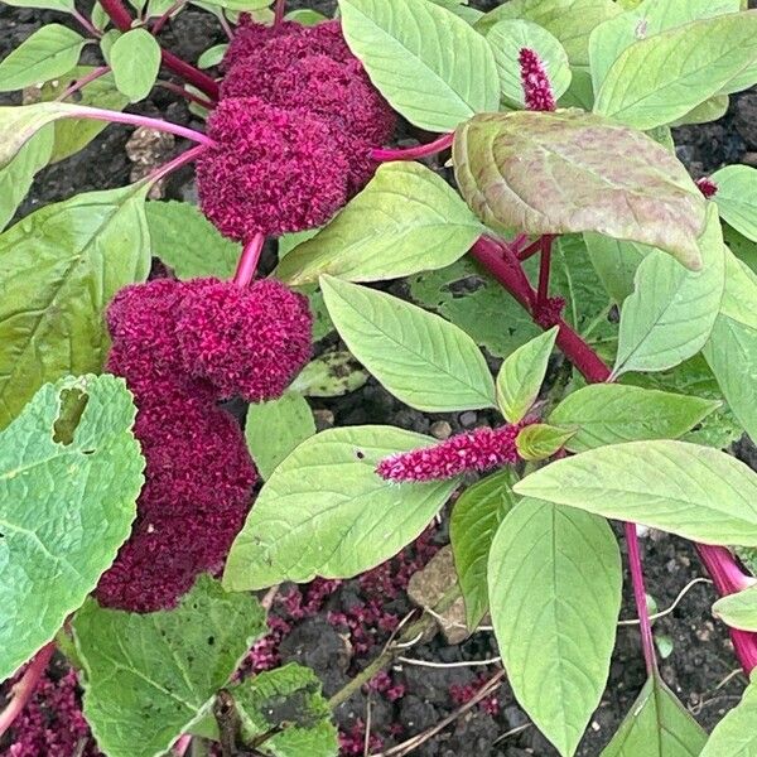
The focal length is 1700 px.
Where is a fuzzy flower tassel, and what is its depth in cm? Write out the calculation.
Location: (454, 456)
Opposite edges: (376, 472), (514, 442)
Span in the image = sqrt((514 - 376)^2 + (472 - 442)^2) = 141 px
Physical span: about 4.8 cm
Depth = focal length * physical span / span in the image = 1700 * 4.8 / 141 = 57.9 cm
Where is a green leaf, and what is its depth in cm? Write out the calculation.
Location: (577, 179)
Opposite edges: (453, 146), (703, 212)
Span in the image = sqrt((703 - 453)^2 + (212 - 146)^2) = 259 px
Physical span: about 8.6 cm
Depth = focal length * physical span / span in the image = 1700 * 8.6 / 259 = 56.4 cm
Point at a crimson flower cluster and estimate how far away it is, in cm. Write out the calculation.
Location: (189, 420)
Opposite edges: (154, 610), (225, 284)
Span in the image = sqrt((225 - 154)^2 + (610 - 284)^2) = 334 px
Physical span: about 12.8 cm
Depth = focal length * physical span / span in the image = 1700 * 12.8 / 334 = 65.1 cm
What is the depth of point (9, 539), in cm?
62.9
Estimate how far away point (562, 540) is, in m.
0.595
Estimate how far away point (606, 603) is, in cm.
58.8
